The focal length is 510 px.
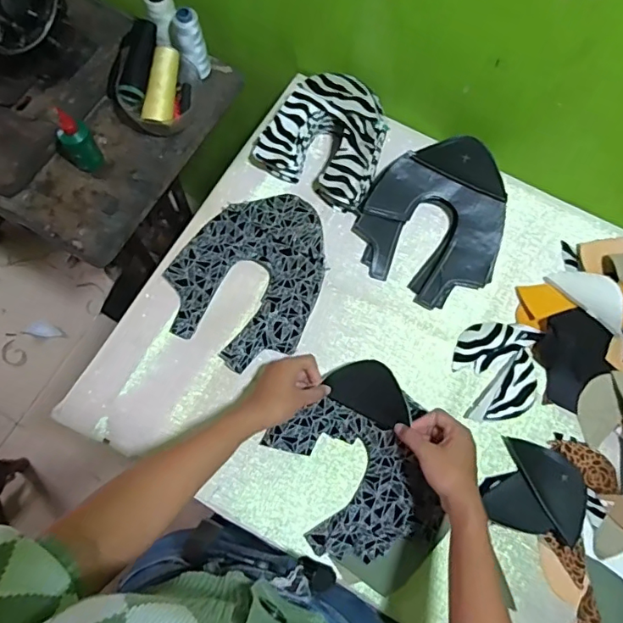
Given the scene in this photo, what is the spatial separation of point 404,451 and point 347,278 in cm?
23.8

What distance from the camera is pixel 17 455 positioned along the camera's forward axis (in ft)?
4.26

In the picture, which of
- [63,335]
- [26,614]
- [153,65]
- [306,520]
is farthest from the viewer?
[63,335]

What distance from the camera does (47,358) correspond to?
137.8 cm

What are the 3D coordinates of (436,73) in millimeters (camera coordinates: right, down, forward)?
(162, -314, 660)

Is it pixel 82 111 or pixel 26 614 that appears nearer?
pixel 26 614

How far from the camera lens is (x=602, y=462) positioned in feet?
2.12

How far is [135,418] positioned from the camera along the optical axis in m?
0.65

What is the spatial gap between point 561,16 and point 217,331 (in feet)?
1.72

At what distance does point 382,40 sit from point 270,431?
0.53 m

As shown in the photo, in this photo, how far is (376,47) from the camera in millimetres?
675

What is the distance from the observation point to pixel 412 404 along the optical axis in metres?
0.66

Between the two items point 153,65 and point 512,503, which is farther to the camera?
point 153,65

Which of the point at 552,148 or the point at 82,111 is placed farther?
the point at 82,111

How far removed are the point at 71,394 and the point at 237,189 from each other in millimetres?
363

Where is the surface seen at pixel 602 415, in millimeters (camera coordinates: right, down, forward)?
(360, 127, 660)

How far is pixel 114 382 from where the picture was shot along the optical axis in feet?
2.13

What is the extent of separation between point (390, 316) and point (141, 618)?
1.627 feet

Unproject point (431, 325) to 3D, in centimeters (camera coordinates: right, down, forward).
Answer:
(16.0, 1.6, 69.2)

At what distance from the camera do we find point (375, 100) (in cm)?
70.6

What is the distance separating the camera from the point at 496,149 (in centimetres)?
70.4

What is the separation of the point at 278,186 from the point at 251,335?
227 mm

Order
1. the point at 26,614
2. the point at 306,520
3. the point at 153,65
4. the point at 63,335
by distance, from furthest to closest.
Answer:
the point at 63,335
the point at 153,65
the point at 306,520
the point at 26,614
